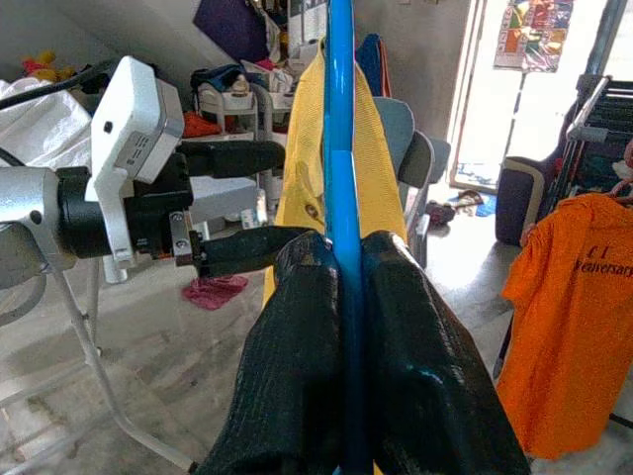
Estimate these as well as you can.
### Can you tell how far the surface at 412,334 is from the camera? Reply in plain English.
The camera is 2.4 in from the surface at 412,334.

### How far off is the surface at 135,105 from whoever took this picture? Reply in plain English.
6.5 in, roughly.

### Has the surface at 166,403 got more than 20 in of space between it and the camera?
yes

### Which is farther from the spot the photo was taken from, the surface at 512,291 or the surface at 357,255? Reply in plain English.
I think the surface at 512,291.

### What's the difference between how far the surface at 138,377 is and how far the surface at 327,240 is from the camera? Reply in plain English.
Around 40.5 in, I think.

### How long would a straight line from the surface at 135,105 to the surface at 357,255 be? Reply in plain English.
The distance is about 5.1 in.

